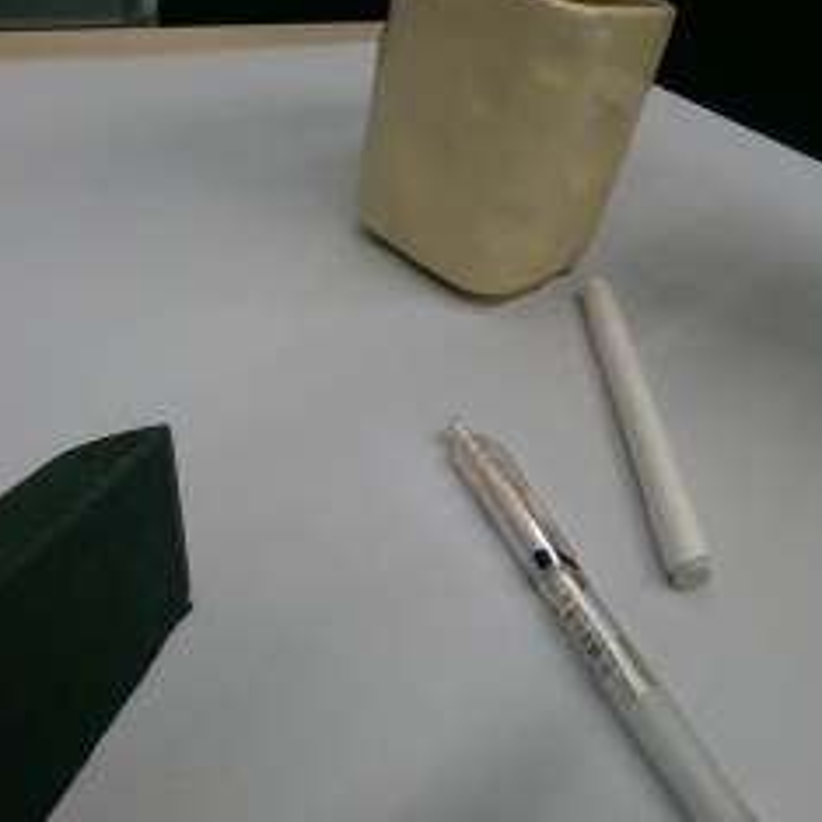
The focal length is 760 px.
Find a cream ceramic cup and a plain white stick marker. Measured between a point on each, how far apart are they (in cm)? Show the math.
Cream ceramic cup: at (515, 71), depth ~ 23.7 cm
Plain white stick marker: at (669, 505), depth ~ 21.8 cm
Difference in the image plane ~ 14.0 cm
Depth difference = 23.7 - 21.8 = 1.9 cm
Straight-line distance = sqrt(difference in the image plane**2 + depth difference**2) = sqrt(14.0**2 + 1.9**2) = 14.1 cm
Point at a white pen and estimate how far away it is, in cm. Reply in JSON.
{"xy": [673, 746], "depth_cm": 16.3}
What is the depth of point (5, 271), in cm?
24.1
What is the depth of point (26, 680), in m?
0.060
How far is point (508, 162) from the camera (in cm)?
25.4
